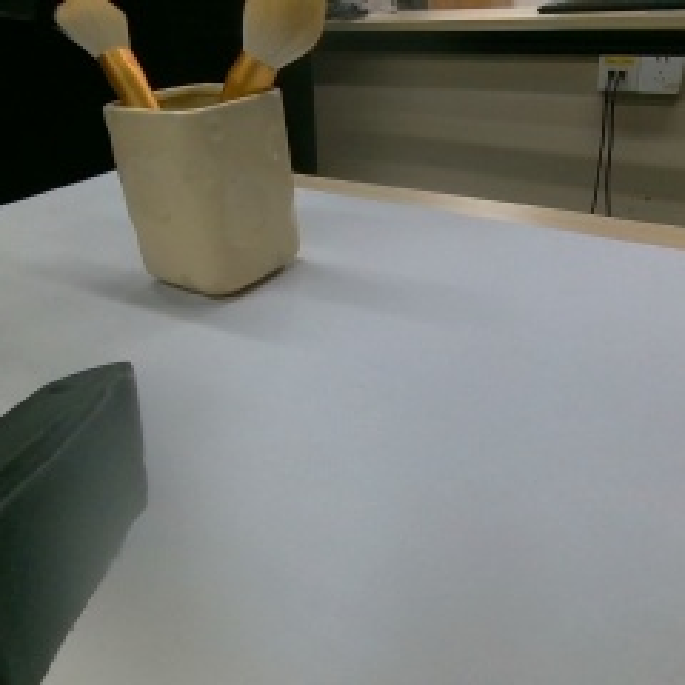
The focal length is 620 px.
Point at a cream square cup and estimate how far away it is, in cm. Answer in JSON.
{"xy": [201, 149], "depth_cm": 32.4}
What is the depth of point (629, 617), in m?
0.176
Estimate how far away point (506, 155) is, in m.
1.540
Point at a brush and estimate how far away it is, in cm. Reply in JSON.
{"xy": [92, 35], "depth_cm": 33.6}
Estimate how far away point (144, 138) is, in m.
0.329
